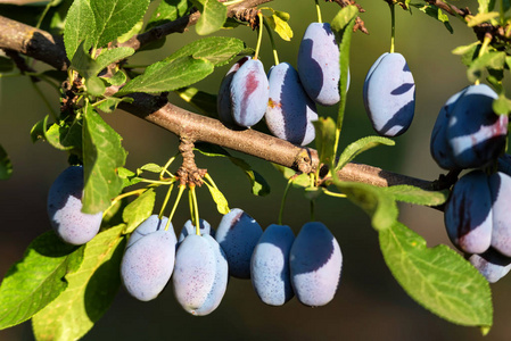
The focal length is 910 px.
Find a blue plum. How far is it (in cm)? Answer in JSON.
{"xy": [315, 265], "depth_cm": 45.3}
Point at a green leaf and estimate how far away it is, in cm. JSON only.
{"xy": [345, 43], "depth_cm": 42.9}
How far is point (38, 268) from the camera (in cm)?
50.8
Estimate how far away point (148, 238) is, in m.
0.482
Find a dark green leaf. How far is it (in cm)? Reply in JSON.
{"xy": [437, 277], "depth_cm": 42.1}
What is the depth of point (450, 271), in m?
0.425
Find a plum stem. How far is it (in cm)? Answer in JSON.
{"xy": [271, 40], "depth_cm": 53.7}
